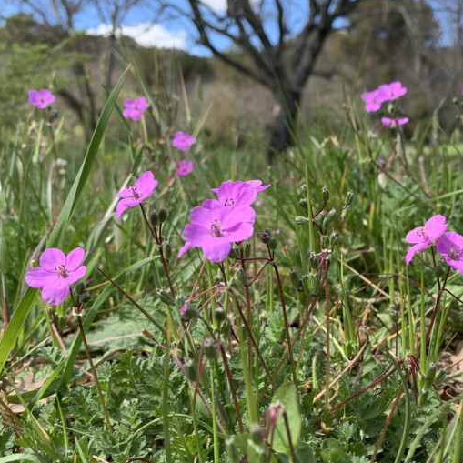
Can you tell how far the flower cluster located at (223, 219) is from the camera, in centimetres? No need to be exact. That's 31 cm.
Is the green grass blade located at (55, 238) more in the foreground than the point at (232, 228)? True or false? false
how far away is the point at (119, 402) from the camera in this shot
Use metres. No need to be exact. It's roughly 0.40 m from the lens.
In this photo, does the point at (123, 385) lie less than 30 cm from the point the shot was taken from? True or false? false
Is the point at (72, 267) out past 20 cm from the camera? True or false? true
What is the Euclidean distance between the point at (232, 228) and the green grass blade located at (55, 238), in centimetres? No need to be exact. roughly 16 cm
